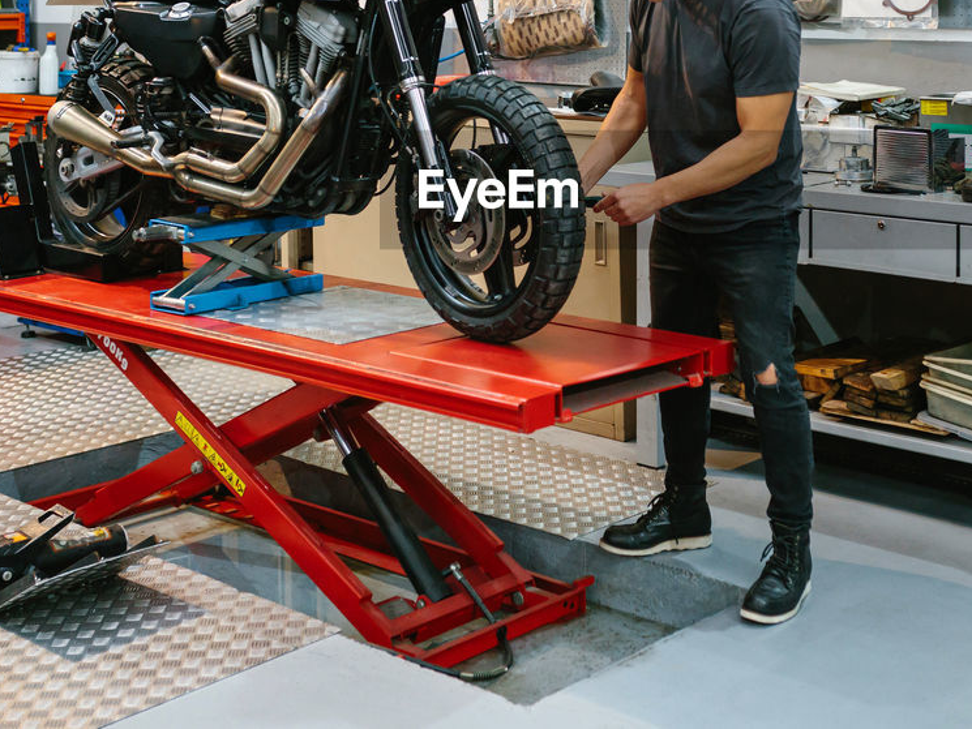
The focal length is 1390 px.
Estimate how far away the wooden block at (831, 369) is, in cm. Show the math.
Opposite edges: (795, 365), (866, 364)
Actual span ≈ 19.3 cm
Span in the image = √((866 - 795)² + (365 - 364)²) = 71 px
Depth = focal length × actual span / span in the image = 1390 × 19.3 / 71 = 377.8 cm
